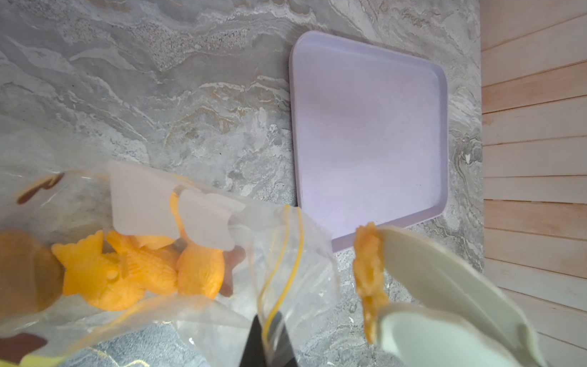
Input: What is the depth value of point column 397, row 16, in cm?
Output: Point column 397, row 16 sits about 34.8cm away.
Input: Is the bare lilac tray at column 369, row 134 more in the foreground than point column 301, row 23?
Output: no
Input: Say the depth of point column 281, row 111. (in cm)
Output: Somewhere near 24.1cm.
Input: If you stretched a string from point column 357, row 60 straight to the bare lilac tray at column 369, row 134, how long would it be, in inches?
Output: I'd say 3.3in.
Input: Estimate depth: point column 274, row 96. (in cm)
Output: Close to 23.5cm.
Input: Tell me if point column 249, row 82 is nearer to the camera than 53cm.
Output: yes
